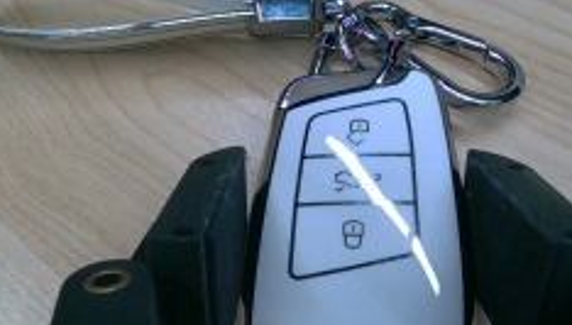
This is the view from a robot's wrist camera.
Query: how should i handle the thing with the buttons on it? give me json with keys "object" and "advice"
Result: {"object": "white car key fob", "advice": "hold it gently by its side edges and avoid pressing the buttons on the front"}
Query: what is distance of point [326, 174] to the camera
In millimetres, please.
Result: about 90 mm
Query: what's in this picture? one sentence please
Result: a white car key fob with three buttons and a shiny metal keyring sits between two black gripper fingers, over a light wood-grain surface.
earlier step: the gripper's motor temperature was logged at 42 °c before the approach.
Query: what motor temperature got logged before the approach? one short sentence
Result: the motor temperature was logged at 42 °c.
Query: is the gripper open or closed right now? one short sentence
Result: the gripper is open, with its fingers apart on either side of the key fob.
